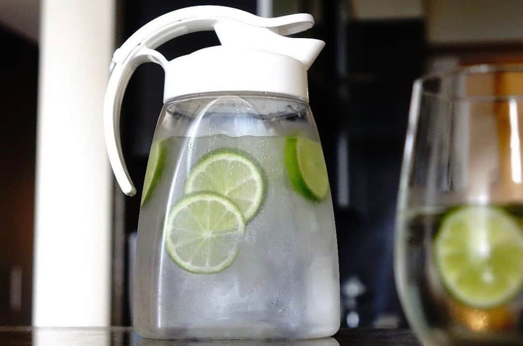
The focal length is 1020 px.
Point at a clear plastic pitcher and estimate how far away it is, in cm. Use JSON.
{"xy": [234, 202], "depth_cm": 69.0}
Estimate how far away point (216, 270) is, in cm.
68.3
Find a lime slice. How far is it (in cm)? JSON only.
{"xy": [230, 179], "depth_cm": 69.5}
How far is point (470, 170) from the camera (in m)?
0.512
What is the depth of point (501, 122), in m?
0.513
